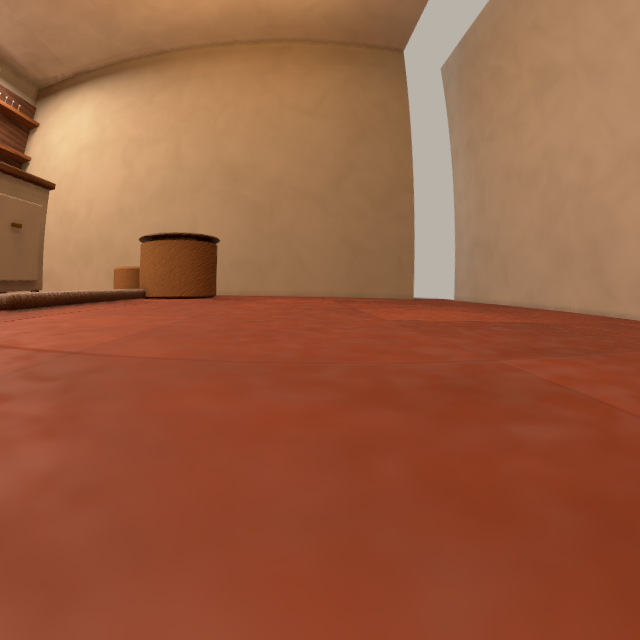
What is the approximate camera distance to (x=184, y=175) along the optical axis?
3097mm

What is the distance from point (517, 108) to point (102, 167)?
14.569 feet

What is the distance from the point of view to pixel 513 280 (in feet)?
8.054

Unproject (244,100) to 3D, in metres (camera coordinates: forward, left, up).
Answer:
(3.050, 0.859, 2.499)

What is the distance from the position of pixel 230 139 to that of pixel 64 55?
293.2cm

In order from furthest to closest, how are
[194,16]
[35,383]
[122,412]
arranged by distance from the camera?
[194,16] > [35,383] > [122,412]

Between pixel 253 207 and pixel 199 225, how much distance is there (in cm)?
60.4

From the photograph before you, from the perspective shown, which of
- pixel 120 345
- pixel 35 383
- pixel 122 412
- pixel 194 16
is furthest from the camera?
pixel 194 16

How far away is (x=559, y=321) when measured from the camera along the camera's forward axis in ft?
3.092

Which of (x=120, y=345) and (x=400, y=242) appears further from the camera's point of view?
(x=400, y=242)

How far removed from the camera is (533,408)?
7.28 inches

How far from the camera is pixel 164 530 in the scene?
0.080 meters

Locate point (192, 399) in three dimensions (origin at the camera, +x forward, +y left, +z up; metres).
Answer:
(0.205, 0.086, -0.054)

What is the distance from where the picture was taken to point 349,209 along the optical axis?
128.20 inches

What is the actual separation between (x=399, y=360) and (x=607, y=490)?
0.267m

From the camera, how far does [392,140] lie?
3208 mm

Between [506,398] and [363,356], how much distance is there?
0.595 ft

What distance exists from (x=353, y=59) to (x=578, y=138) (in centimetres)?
286.2

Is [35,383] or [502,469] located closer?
[502,469]

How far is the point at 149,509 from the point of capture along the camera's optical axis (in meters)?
0.088

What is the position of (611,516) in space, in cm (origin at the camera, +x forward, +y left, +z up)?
(6.8, -10.5, -7.1)

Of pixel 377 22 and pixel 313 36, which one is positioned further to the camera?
pixel 313 36

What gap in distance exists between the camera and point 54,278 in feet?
10.095
